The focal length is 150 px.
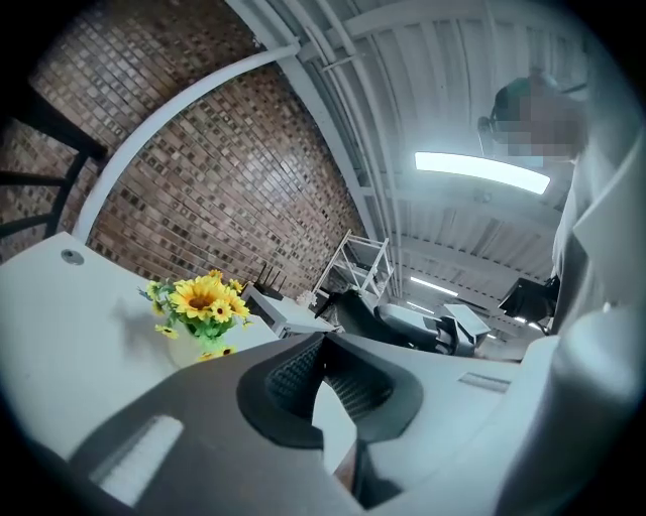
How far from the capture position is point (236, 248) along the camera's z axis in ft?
3.639

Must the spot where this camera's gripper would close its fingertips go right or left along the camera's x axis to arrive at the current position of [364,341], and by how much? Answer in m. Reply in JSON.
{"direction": "right", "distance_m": 0.020}

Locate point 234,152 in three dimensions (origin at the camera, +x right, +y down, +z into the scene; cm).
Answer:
(-60.5, -73.0, 86.3)

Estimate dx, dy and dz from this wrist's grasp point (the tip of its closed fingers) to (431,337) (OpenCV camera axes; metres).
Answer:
(0.119, 0.040, 0.032)

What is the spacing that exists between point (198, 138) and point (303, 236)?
1233 millimetres

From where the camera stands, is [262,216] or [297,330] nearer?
[297,330]

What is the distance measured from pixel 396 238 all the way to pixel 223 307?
3124 millimetres

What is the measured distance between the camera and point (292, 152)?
46.76 inches

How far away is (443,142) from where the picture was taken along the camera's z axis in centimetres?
116.9

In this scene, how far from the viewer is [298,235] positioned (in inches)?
60.99

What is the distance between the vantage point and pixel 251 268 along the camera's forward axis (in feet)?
4.133

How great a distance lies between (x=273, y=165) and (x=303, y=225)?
0.644 meters

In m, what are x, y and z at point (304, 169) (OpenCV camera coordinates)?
(-0.162, -0.833, 1.340)

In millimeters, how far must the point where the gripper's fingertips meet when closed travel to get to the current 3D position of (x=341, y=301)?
121

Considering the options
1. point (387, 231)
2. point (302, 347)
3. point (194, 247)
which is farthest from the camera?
point (387, 231)

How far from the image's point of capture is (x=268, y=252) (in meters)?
1.349

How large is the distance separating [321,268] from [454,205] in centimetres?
185.3

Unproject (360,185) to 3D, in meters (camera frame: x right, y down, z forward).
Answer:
(0.590, -1.060, 2.123)

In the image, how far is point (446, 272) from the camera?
3.384m

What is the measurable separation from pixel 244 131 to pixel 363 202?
74.49 inches

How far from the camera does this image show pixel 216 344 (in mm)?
199

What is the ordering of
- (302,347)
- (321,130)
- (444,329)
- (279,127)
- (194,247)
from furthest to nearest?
(321,130)
(279,127)
(194,247)
(444,329)
(302,347)

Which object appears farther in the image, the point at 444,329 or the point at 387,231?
the point at 387,231

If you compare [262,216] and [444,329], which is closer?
[444,329]

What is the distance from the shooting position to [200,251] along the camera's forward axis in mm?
907

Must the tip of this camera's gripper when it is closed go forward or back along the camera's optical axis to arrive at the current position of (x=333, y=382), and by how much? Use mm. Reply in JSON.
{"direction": "back", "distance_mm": 20}

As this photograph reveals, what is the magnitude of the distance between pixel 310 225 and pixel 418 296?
16.407 feet
